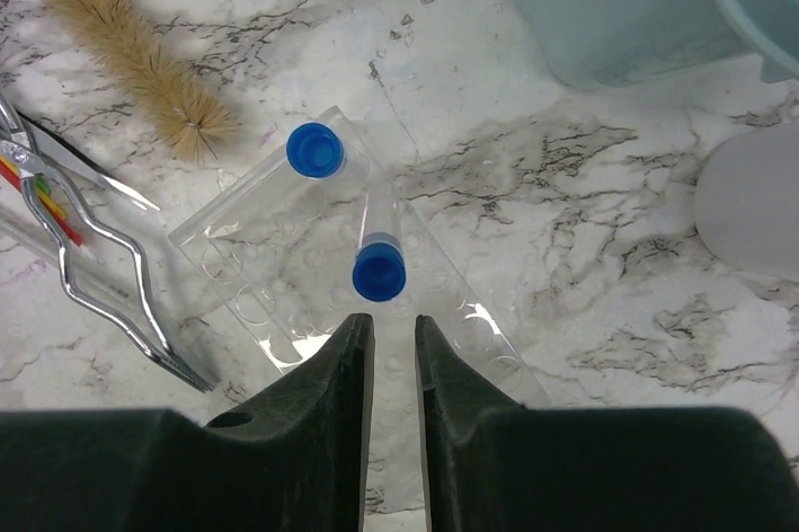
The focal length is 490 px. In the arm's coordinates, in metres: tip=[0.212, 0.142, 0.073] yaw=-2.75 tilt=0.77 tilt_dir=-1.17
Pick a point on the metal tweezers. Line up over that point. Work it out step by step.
Metal tweezers: pixel (8, 136)
Spot straight below the gripper: (400, 293)
Offset right in the image ≈ -0.155 m
Offset up in the image ≈ 0.065 m
Image right, in the arm's axes = (cos(yaw), sin(yaw)) = (cos(-2.75), sin(-2.75)) = (-0.924, -0.382)
Image up, in the arm's axes = (-sin(yaw), cos(yaw)) = (0.382, -0.924)
Move = offset right × image right + offset up × image up = -0.155 × (-0.924, -0.382) + 0.065 × (0.382, -0.924) = (0.168, -0.001) m
Goal = tip + move = (0.212, 0.142) + (0.168, -0.001) = (0.380, 0.141) m
Distance to move = √(0.168² + (-0.001)²) = 0.168 m
Lined up before the move (within 0.02 m)? 0.168 ≥ 0.02, so no
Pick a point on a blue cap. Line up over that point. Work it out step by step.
Blue cap: pixel (379, 278)
Spot straight below the gripper: (400, 293)
Offset right in the image ≈ -0.002 m
Offset up in the image ≈ 0.018 m
Image right, in the arm's axes = (cos(yaw), sin(yaw)) = (cos(-2.75), sin(-2.75)) = (-0.924, -0.382)
Image up, in the arm's axes = (-sin(yaw), cos(yaw)) = (0.382, -0.924)
Move = offset right × image right + offset up × image up = -0.002 × (-0.924, -0.382) + 0.018 × (0.382, -0.924) = (0.009, -0.016) m
Goal = tip + move = (0.212, 0.142) + (0.009, -0.016) = (0.221, 0.126) m
Distance to move = √(0.009² + (-0.016)²) = 0.018 m
Lined up before the move (within 0.02 m)? 0.018 < 0.02, so yes
